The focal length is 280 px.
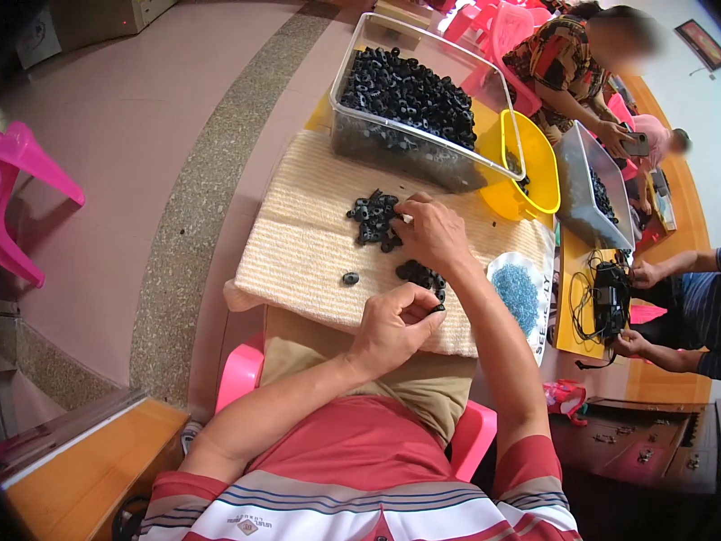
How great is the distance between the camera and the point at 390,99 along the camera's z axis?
0.433 m

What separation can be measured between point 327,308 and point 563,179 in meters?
0.667

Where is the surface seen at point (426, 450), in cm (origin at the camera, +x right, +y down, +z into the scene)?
(8.3, 22.9, 29.3)

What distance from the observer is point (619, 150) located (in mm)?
535

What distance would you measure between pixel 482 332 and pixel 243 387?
32.9cm

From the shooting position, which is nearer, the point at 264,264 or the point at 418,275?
the point at 264,264

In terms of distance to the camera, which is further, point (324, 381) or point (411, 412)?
point (411, 412)

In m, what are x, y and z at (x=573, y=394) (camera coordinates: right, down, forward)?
(0.999, 0.585, 0.918)

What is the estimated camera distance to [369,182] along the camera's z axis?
428 millimetres

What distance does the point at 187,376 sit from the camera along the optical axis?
28.09 inches

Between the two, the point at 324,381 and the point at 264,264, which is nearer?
the point at 324,381

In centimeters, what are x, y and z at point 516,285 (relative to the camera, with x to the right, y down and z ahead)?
(28.2, 2.6, 44.4)

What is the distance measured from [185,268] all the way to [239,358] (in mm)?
588

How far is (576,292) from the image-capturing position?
569mm

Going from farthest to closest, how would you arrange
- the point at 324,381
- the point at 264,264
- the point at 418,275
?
1. the point at 418,275
2. the point at 264,264
3. the point at 324,381

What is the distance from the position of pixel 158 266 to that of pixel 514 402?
0.995m

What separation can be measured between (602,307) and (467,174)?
2.003 feet

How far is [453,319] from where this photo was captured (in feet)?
1.417

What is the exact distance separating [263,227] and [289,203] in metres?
0.052

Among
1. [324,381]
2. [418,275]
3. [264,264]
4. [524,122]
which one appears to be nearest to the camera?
[324,381]

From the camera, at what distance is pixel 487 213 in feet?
1.610

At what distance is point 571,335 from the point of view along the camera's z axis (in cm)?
54.6

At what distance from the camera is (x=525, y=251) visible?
1.670 feet
